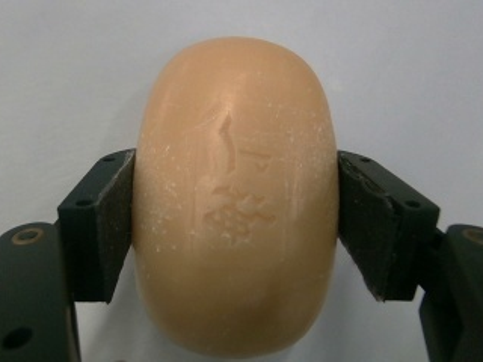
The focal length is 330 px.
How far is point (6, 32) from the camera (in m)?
0.125
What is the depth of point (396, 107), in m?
0.127
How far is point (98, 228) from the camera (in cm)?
7.0
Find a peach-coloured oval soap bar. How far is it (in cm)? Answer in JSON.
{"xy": [236, 202], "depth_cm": 7.7}
